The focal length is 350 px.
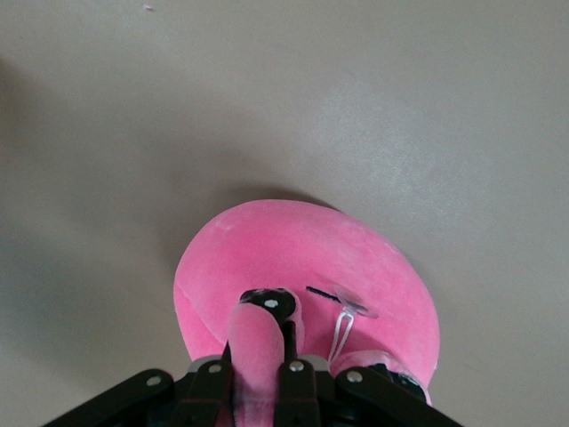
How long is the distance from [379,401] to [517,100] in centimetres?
26.0

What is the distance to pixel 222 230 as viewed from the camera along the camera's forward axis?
0.208 metres

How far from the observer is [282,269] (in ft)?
0.605

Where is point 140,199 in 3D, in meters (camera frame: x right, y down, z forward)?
(-0.122, -0.013, 0.287)

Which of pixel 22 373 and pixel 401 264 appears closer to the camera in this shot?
pixel 401 264

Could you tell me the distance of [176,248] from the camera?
0.968 ft

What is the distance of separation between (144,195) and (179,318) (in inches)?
4.84

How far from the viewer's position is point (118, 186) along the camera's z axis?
0.937 ft

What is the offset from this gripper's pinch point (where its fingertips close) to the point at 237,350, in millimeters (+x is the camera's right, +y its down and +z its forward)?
(-6, -14, -46)

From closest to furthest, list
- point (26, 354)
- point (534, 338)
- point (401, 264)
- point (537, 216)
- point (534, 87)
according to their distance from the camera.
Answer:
point (401, 264) < point (534, 87) < point (537, 216) < point (534, 338) < point (26, 354)

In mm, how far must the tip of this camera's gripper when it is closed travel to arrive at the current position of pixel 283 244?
54

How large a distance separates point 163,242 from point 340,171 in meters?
0.161

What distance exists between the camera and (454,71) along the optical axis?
256 mm

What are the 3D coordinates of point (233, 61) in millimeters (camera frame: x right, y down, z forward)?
(-41, -117, 261)

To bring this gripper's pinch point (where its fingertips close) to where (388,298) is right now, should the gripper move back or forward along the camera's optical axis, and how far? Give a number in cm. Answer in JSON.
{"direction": "forward", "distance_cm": 2.8}

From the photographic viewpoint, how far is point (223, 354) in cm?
13.1

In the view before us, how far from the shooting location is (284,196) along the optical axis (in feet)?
0.923

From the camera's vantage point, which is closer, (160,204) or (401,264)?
(401,264)

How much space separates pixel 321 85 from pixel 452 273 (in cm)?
18.9

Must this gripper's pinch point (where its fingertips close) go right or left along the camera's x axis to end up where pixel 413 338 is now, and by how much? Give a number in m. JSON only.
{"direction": "right", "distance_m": 0.079}

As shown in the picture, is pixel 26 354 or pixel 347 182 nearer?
pixel 347 182

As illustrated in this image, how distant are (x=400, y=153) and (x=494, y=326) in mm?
175

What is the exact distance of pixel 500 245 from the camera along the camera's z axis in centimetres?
28.3

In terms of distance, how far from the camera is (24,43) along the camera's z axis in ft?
0.868

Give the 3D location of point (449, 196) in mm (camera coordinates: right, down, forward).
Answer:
(131, -15, 276)

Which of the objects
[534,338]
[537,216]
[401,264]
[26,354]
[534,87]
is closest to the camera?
[401,264]

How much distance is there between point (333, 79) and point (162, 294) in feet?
0.760
